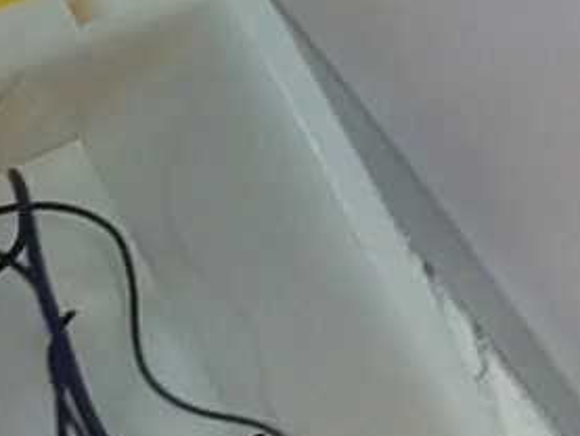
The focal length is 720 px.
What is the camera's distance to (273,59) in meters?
0.124

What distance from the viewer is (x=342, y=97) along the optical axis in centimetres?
25.5

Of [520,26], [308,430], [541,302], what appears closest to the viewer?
[308,430]

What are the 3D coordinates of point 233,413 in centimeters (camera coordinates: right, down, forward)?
(-1.3, 5.0, 18.1)

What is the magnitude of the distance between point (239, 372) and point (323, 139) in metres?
0.069

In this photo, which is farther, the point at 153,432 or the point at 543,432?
the point at 543,432

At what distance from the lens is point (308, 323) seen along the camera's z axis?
0.140 metres

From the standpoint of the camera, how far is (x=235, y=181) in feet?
0.451

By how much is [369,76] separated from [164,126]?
0.120 meters

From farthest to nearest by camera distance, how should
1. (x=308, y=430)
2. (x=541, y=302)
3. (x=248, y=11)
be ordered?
(x=541, y=302)
(x=308, y=430)
(x=248, y=11)

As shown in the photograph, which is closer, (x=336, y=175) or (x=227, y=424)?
(x=336, y=175)

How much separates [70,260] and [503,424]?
0.167 m

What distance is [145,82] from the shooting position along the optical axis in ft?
0.470

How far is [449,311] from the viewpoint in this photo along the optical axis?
0.248 meters

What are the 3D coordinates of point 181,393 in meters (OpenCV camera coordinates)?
(-0.027, 0.045, 0.180)

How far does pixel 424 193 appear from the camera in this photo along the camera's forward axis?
0.871 ft

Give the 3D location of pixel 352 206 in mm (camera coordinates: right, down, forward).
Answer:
(11, -2, 125)

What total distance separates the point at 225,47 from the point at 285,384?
0.074m

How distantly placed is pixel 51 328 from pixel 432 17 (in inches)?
5.73

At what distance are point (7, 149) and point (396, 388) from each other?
93 mm

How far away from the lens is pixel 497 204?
0.256 metres

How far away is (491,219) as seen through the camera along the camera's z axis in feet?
0.858
